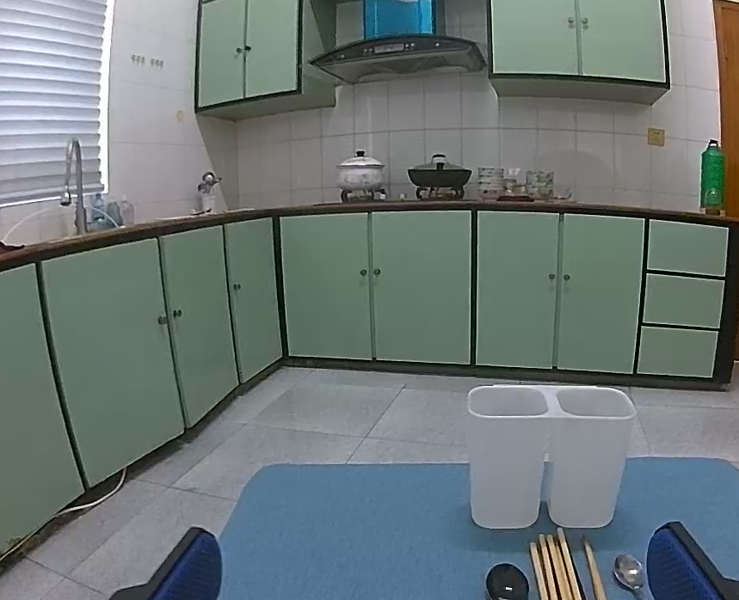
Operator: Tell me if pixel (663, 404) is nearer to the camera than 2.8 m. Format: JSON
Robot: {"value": true}
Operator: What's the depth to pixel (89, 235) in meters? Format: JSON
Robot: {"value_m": 1.40}
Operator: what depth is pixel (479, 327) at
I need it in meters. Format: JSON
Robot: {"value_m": 2.28}
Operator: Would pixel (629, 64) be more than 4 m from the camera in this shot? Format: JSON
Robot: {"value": false}
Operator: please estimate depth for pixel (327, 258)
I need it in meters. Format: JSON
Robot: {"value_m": 2.45}
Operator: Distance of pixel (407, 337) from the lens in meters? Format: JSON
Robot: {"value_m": 2.40}
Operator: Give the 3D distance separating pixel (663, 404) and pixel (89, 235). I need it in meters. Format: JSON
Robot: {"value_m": 2.18}
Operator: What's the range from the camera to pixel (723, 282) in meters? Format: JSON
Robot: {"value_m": 1.87}
